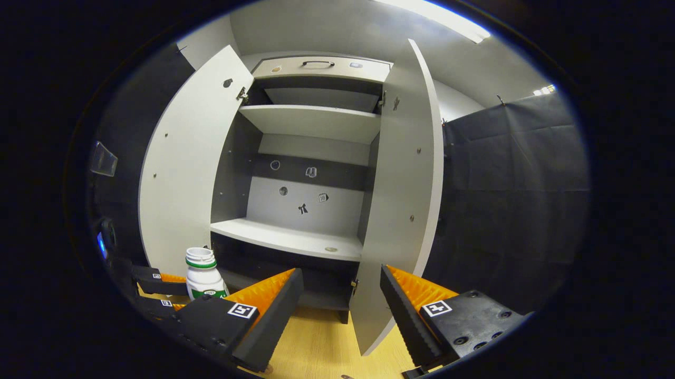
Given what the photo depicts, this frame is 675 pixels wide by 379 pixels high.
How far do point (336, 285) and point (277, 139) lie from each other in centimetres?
74.4

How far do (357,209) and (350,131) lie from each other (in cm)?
34.7

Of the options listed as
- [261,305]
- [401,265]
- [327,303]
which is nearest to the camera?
[261,305]

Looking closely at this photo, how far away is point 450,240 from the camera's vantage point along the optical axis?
2.971 feet

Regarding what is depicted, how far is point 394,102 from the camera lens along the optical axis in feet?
1.041

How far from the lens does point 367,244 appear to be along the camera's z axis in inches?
15.50

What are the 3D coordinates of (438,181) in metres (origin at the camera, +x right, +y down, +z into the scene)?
(0.113, -0.015, 0.166)

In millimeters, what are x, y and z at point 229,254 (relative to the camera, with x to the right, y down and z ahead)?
(-438, 276, 530)

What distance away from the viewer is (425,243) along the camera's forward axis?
0.535ft

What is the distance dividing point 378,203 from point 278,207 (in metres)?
0.450

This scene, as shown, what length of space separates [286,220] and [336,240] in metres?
0.241

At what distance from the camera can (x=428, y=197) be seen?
6.69 inches

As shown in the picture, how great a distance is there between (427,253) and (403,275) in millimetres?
65

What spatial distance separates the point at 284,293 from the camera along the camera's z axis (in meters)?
0.096

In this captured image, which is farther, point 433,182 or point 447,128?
point 447,128

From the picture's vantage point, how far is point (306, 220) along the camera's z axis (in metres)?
0.664

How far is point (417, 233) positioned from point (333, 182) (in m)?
0.517

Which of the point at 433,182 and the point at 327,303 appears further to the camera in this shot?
the point at 327,303

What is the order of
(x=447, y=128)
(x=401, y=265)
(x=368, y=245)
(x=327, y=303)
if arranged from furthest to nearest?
(x=447, y=128), (x=327, y=303), (x=368, y=245), (x=401, y=265)

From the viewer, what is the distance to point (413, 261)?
0.562ft

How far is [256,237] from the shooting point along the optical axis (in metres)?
0.424

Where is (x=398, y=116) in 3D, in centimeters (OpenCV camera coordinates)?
(12.0, -17.4, 28.7)

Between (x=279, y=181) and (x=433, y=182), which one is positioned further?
(x=279, y=181)
